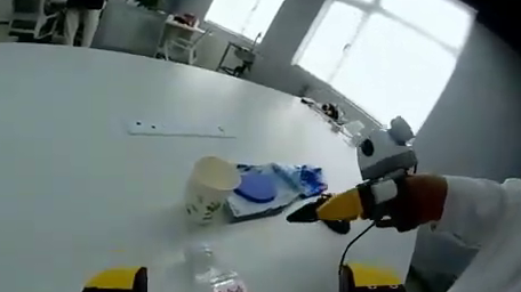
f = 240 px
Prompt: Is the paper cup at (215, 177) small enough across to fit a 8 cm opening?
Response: yep

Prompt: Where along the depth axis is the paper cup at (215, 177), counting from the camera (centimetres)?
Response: 33.0 cm

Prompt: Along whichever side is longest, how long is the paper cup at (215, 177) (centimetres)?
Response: 9.1 cm

